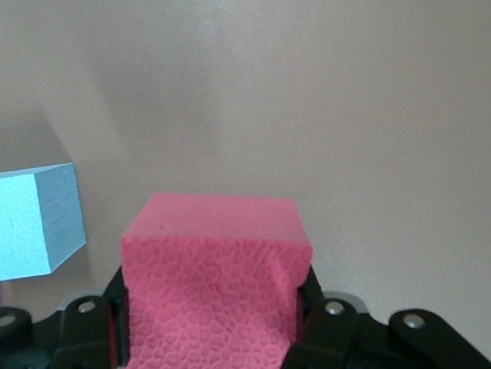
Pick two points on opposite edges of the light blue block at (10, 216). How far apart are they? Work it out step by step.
True span ≈ 6.3 cm
Endpoints: (3, 172), (20, 278)
Apparent span = √((20 - 3)² + (278 - 172)²) = 107 px
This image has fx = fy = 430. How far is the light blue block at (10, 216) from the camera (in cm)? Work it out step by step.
Distance from the camera = focal length · true span / apparent span = 430 · 6.3 / 107 = 25.3 cm
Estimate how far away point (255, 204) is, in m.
0.15
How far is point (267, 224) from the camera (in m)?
0.14
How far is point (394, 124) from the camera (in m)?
0.31
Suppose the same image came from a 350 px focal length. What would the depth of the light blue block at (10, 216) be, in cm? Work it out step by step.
Distance from the camera = focal length · true span / apparent span = 350 · 6.3 / 107 = 20.6 cm
